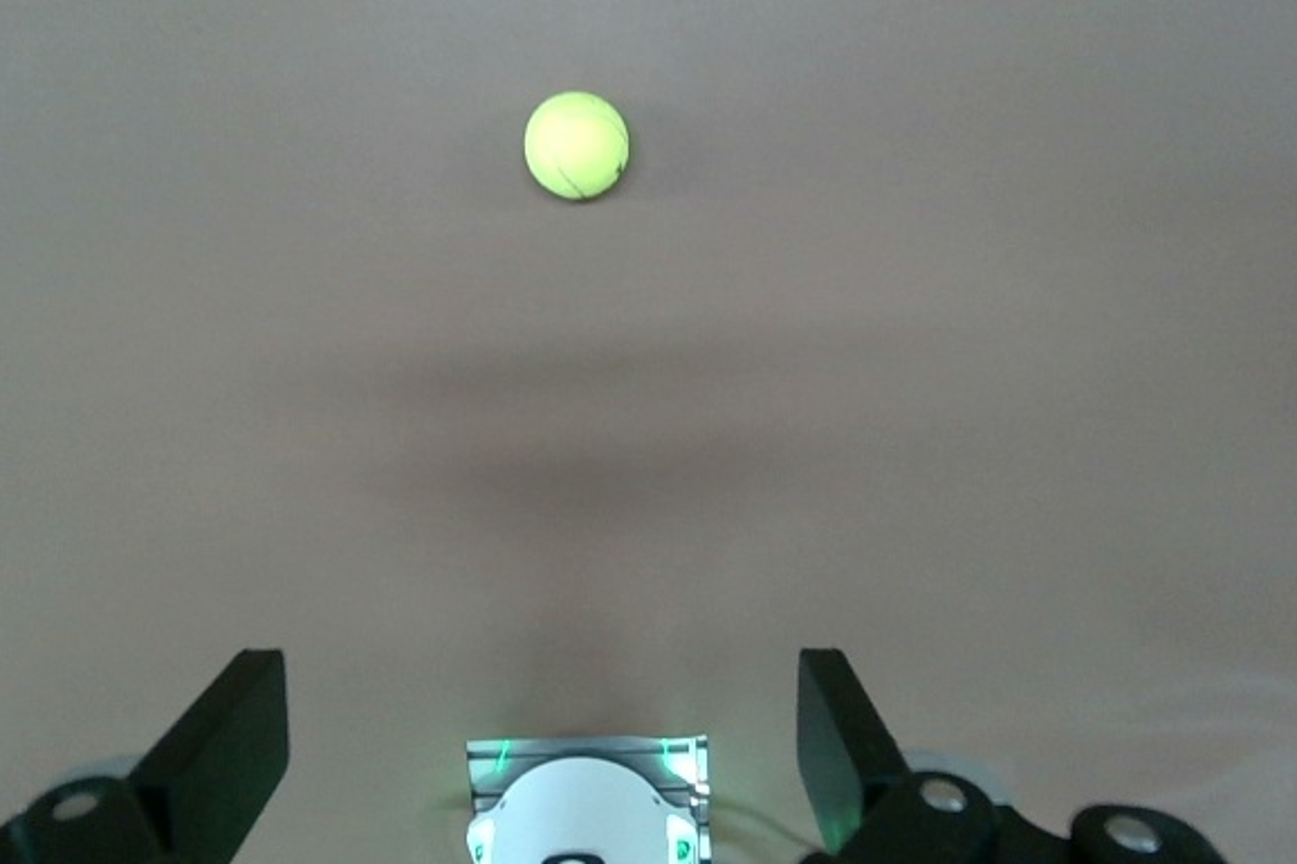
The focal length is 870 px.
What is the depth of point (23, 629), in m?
0.677
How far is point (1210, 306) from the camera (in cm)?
60.0
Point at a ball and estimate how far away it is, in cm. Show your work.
Pixel: (575, 149)
Edge pixels: (576, 90), (576, 200)
Apparent span = 200 − 90 = 110 px
True span ≈ 6.8 cm
Distance from the camera = focal length × true span / apparent span = 870 × 6.8 / 110 = 53.8 cm
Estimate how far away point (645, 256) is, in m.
0.599
